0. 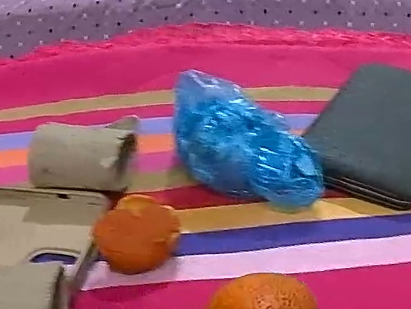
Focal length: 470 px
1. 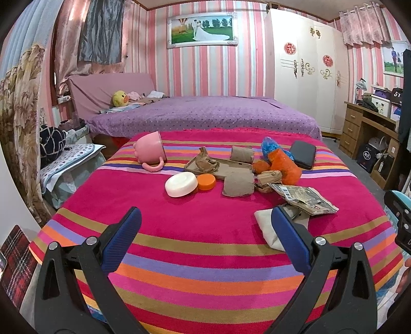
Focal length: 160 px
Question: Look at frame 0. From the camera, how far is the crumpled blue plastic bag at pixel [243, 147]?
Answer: 23.6 cm

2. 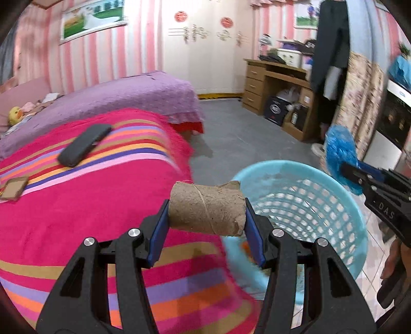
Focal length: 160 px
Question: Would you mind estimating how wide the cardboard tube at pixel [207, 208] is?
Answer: 3.5 cm

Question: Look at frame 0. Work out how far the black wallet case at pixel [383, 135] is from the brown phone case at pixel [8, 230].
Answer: 22.6 cm

